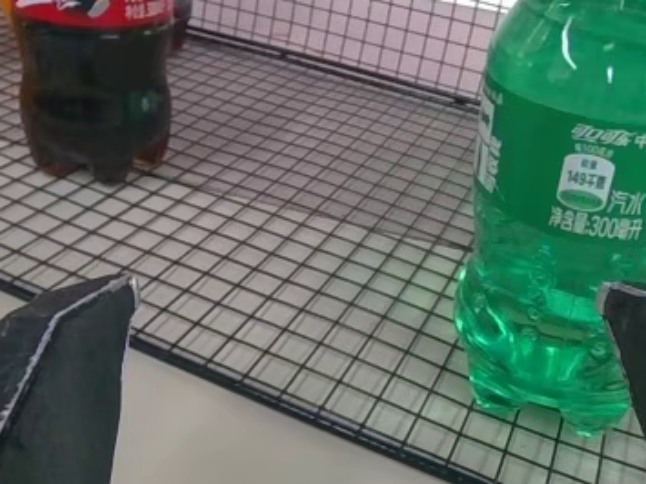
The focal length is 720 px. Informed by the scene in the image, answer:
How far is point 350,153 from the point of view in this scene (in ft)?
1.160

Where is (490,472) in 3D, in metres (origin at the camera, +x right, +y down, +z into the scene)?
(0.046, 0.063, 0.199)

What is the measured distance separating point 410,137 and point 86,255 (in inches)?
7.34

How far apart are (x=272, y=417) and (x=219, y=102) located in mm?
225

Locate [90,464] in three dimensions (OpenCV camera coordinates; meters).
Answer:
(-0.027, 0.025, 0.082)

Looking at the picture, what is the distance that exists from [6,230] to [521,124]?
193mm

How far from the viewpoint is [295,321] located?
0.245m

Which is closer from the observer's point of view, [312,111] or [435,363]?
[435,363]

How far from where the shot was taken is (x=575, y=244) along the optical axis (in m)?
0.175

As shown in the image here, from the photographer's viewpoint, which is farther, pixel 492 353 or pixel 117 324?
pixel 492 353

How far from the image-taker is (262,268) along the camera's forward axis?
267mm

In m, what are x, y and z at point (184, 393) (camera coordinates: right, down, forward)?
(-0.040, 0.045, 0.212)

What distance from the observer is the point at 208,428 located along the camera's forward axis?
0.668 ft

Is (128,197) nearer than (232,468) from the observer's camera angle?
No

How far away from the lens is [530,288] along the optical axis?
0.617 ft

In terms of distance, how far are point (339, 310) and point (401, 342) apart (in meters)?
0.025

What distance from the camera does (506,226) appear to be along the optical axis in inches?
7.28

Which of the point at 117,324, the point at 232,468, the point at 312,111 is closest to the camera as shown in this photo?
the point at 117,324

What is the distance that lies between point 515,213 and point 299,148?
0.187 metres

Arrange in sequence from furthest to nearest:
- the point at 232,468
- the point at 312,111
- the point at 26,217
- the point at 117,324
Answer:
1. the point at 312,111
2. the point at 26,217
3. the point at 232,468
4. the point at 117,324

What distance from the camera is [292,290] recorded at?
10.20 inches

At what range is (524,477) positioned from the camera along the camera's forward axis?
0.198m

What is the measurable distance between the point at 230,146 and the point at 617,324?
269 mm
